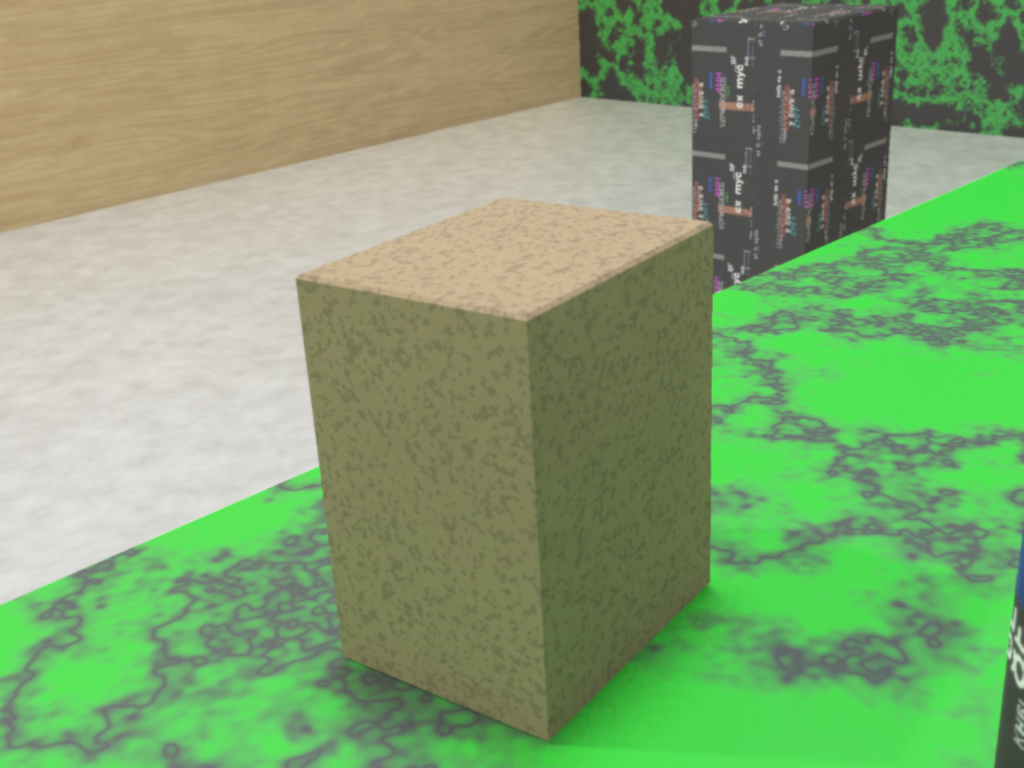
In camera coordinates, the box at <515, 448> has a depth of 0.22 m.
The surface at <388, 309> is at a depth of 0.22 m.
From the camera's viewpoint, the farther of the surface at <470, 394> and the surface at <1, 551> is the surface at <1, 551>.
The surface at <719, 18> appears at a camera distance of 1.80 m.
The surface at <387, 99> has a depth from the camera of 4.19 m.
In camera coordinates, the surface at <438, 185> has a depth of 3.57 m.
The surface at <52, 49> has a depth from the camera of 3.31 m.
